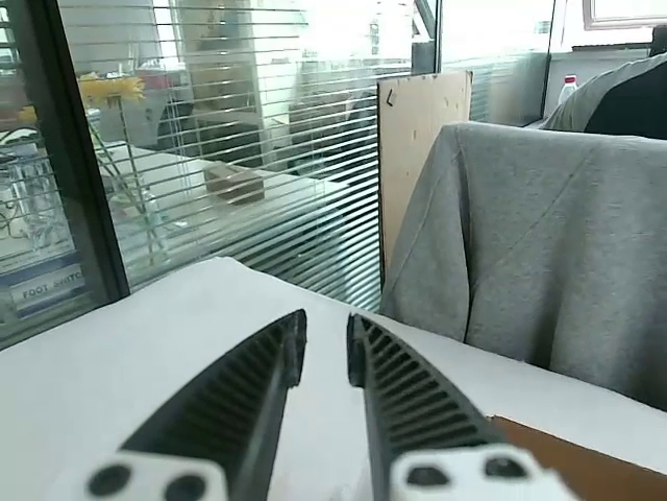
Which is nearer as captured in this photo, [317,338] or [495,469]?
[495,469]

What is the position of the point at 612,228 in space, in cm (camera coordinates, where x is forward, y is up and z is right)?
(44.6, 2.2, 25.4)

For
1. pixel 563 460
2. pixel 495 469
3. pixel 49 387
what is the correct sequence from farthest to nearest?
1. pixel 49 387
2. pixel 563 460
3. pixel 495 469

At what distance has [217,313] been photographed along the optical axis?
64.6 centimetres

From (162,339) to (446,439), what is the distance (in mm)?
576

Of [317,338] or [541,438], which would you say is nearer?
[541,438]

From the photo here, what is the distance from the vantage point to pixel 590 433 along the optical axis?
43.3 centimetres

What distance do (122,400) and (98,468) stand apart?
1.607ft

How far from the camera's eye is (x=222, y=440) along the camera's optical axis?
85mm

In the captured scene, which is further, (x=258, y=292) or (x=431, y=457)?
(x=258, y=292)

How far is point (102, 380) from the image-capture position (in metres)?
0.535

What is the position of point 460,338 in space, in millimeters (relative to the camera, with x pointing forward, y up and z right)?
(568, -106, 142)

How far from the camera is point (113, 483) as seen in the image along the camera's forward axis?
7.2 cm

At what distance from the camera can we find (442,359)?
0.532 m

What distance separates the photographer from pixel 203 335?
60.0cm

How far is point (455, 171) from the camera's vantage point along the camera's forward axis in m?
0.517

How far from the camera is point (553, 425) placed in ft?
1.447

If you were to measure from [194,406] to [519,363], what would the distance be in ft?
1.616

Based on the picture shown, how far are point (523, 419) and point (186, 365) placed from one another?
369 millimetres

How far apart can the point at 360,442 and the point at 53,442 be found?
0.976 ft

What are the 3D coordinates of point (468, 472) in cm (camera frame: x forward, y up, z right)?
(7.4, -3.5, 2.0)

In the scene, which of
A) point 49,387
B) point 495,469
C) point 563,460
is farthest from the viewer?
point 49,387
